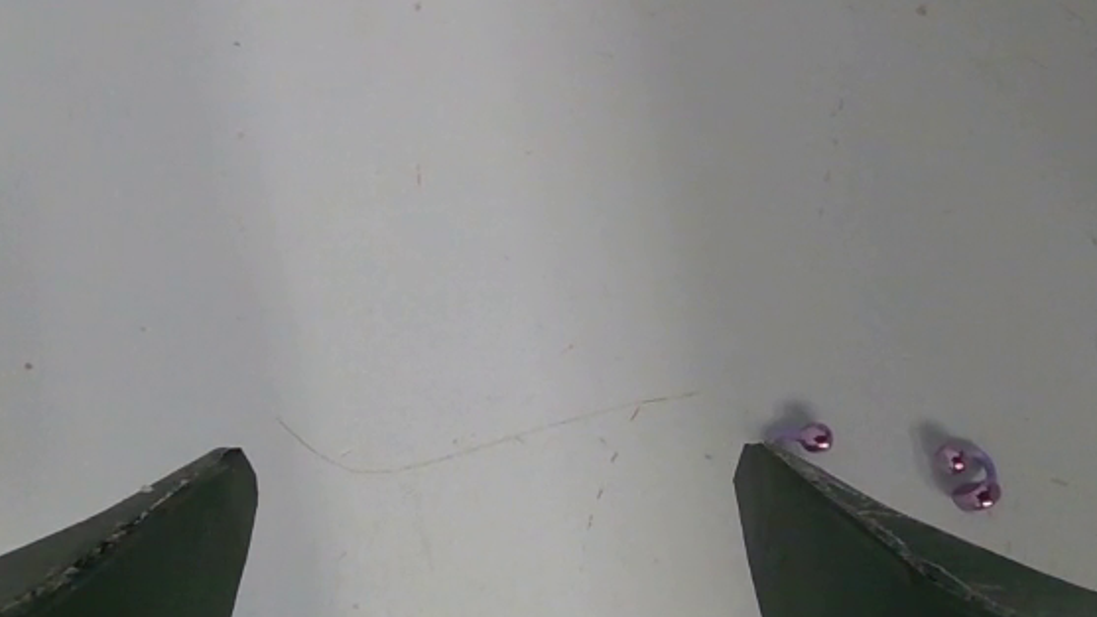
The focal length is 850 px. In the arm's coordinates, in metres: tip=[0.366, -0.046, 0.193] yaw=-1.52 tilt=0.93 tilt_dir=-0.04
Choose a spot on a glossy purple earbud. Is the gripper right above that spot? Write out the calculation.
Glossy purple earbud: at (973, 497)
Going straight down, the gripper lands at: (441, 428)
Error right in the image ≈ 0.222 m
Error up in the image ≈ -0.031 m
Image right, in the arm's axes = (cos(yaw), sin(yaw)) = (cos(-1.52), sin(-1.52)) = (0.051, -0.999)
Image up, in the arm's axes = (-sin(yaw), cos(yaw)) = (0.999, 0.051)
Move = error right × image right + error up × image up = 0.222 × (0.051, -0.999) + (-0.031) × (0.999, 0.051) = (-0.020, -0.223) m
New position = tip + move = (0.366, -0.046) + (-0.020, -0.223) = (0.346, -0.269) m
Length of the move = √((-0.020)² + (-0.223)²) = 0.224 m
Lined up (within 0.02 m)? 0.224 ≥ 0.02, so no
